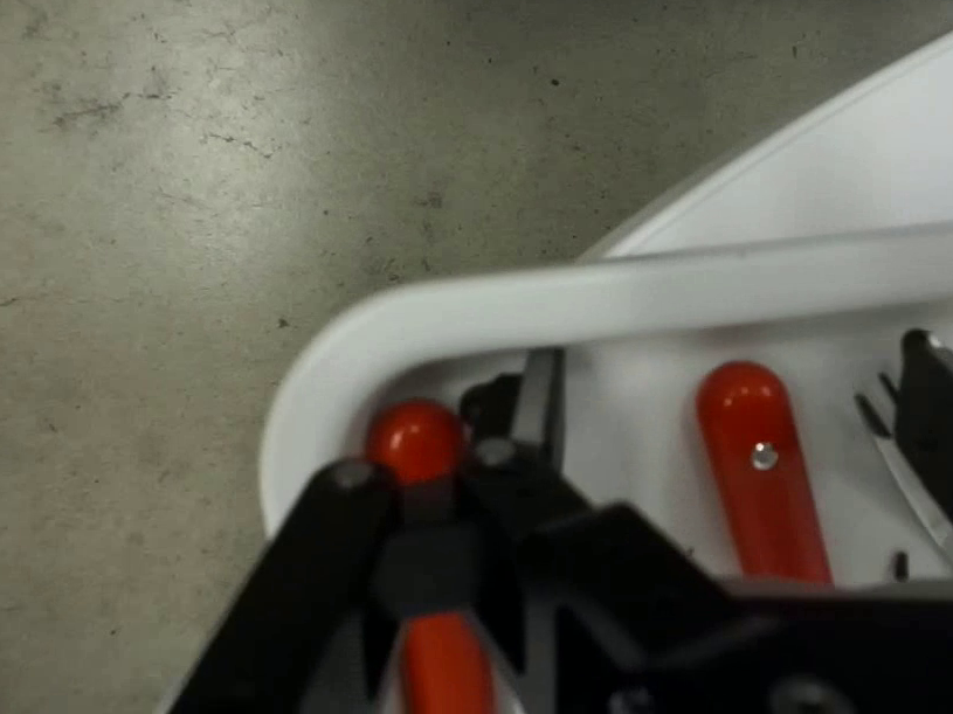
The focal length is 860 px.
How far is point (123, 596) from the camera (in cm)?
88.5
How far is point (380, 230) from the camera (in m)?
0.88
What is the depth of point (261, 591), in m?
0.09
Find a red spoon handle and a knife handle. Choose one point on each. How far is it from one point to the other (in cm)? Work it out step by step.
Red spoon handle: at (764, 505), depth ≈ 15.6 cm
Knife handle: at (420, 442), depth ≈ 14.6 cm
Difference in the image plane ≈ 6.2 cm
Depth difference = 15.6 − 14.6 = 1.0 cm
Total distance = √(difference in the image plane² + depth difference²) = √(6.2² + 1.0²) = 6.3 cm
